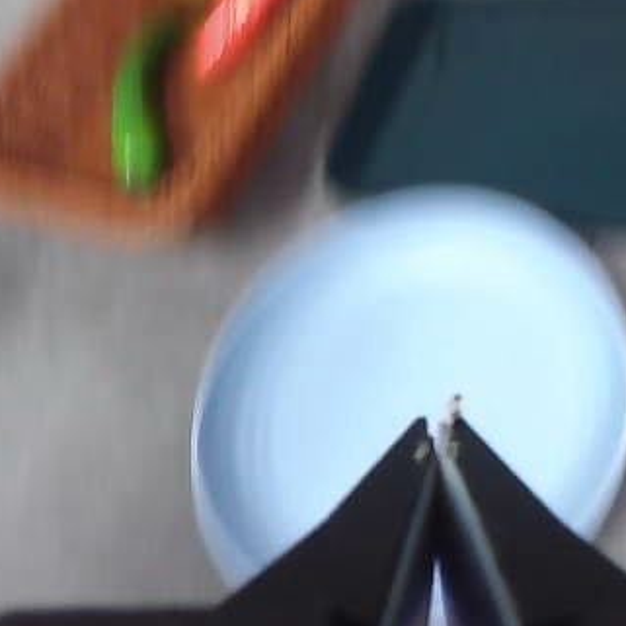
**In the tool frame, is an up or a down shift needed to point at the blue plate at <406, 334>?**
down

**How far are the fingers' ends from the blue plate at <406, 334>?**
29.8 centimetres

